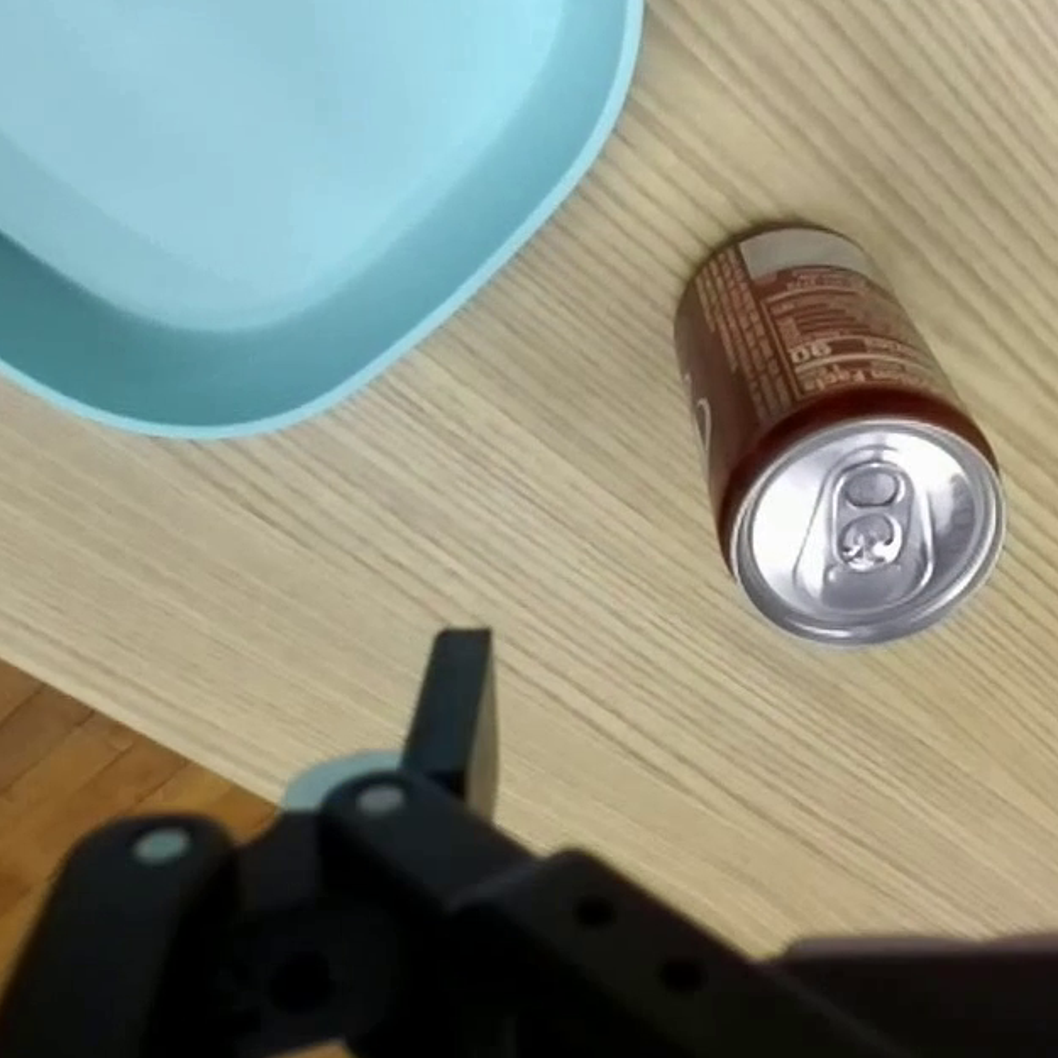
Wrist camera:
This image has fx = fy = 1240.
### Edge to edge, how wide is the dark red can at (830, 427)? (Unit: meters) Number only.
0.053

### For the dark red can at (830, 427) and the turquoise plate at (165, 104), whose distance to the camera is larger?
turquoise plate

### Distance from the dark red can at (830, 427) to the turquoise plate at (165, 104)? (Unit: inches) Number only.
6.8

